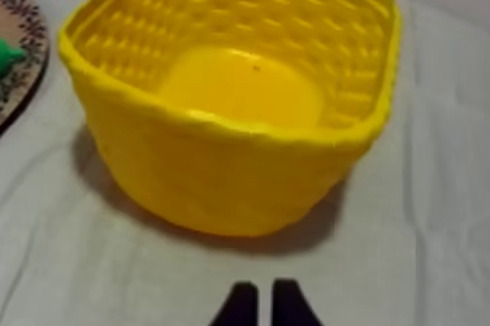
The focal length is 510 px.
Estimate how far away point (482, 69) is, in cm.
51.8
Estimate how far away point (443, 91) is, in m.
0.467
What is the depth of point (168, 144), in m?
0.232
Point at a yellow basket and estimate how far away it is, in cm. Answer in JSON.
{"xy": [229, 52], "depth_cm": 41.0}
